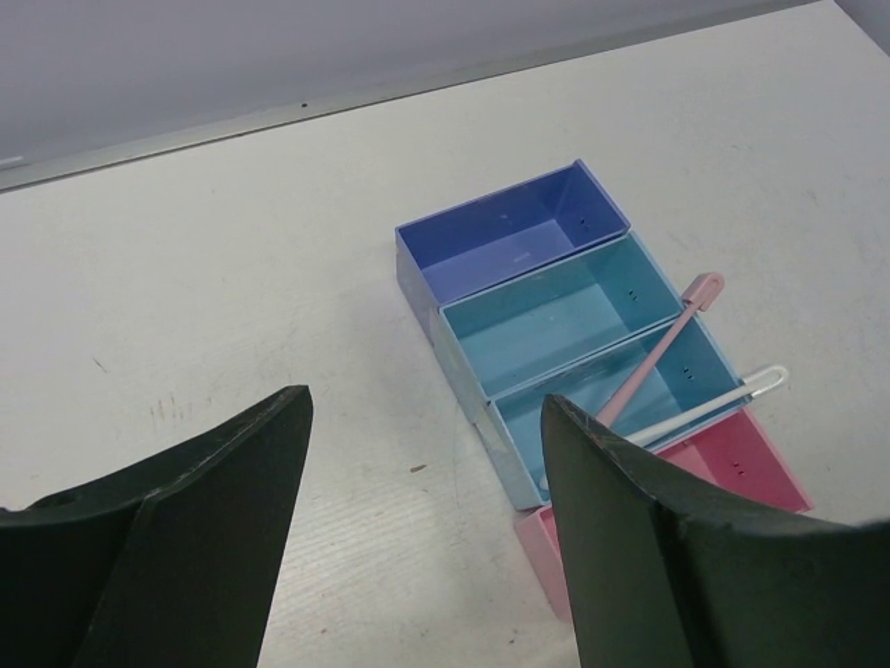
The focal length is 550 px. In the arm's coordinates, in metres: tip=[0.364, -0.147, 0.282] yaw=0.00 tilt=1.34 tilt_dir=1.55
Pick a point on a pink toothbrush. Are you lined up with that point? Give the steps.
Pink toothbrush: at (702, 291)
Spot straight below the gripper: (403, 528)
Offset right in the picture: about 0.202 m
Offset up in the picture: about 0.151 m
Picture right, in the arm's axes = (cos(yaw), sin(yaw)) = (cos(0.00), sin(0.00)) = (1.000, 0.000)
Picture up, in the arm's axes = (-sin(yaw), cos(yaw)) = (0.000, 1.000)
Move = offset right * picture right + offset up * picture up = 0.202 * (1.000, 0.000) + 0.151 * (0.000, 1.000) = (0.202, 0.151) m
Goal = tip + move = (0.364, -0.147) + (0.202, 0.151) = (0.566, 0.004) m
Length of the move = sqrt(0.202^2 + 0.151^2) = 0.252 m
Lined up (within 0.02 m)? 0.252 >= 0.02, so no
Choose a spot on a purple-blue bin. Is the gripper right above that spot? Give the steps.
Purple-blue bin: at (459, 251)
Spot straight below the gripper: (403, 528)
Offset right in the picture: about 0.039 m
Offset up in the picture: about 0.229 m
Picture right, in the arm's axes = (cos(yaw), sin(yaw)) = (cos(0.00), sin(0.00)) = (1.000, 0.000)
Picture up, in the arm's axes = (-sin(yaw), cos(yaw)) = (0.000, 1.000)
Move = offset right * picture right + offset up * picture up = 0.039 * (1.000, 0.000) + 0.229 * (0.000, 1.000) = (0.039, 0.229) m
Goal = tip + move = (0.364, -0.147) + (0.039, 0.229) = (0.403, 0.082) m
Length of the move = sqrt(0.039^2 + 0.229^2) = 0.232 m
Lined up (within 0.02 m)? 0.232 >= 0.02, so no
